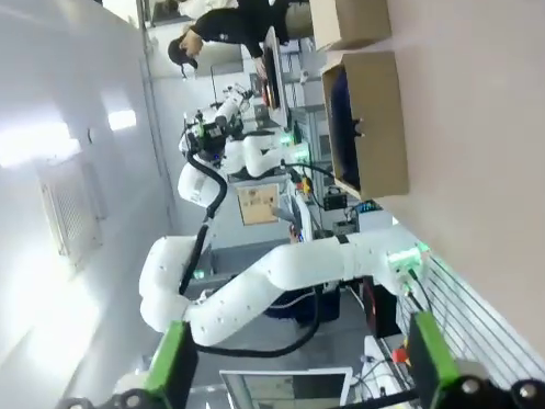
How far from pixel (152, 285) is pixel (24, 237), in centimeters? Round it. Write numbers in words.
One hundred sixty-four centimetres.

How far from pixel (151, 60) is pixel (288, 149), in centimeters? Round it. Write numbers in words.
Four hundred eight centimetres.

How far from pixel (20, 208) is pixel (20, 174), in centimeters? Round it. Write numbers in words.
Twenty-two centimetres.

